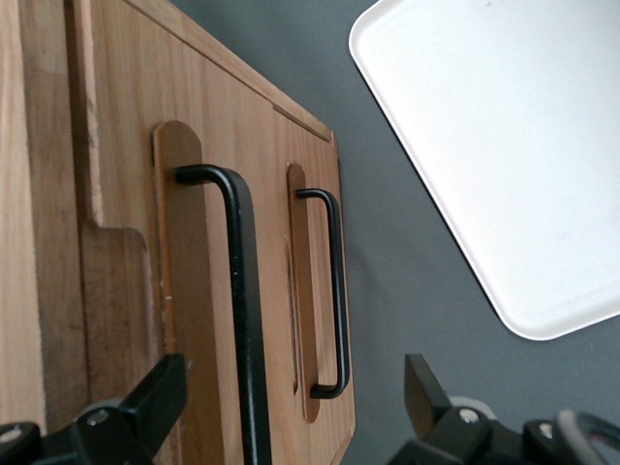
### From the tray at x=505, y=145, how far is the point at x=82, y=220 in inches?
Roughly 14.5 inches in a straight line.

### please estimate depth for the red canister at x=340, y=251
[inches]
I can't answer that: there isn't a red canister in the photo.

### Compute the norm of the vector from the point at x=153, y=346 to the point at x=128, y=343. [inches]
That's roughly 0.5 inches.

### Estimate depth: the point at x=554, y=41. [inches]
Close to 13.7 inches.

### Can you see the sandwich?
Nope.

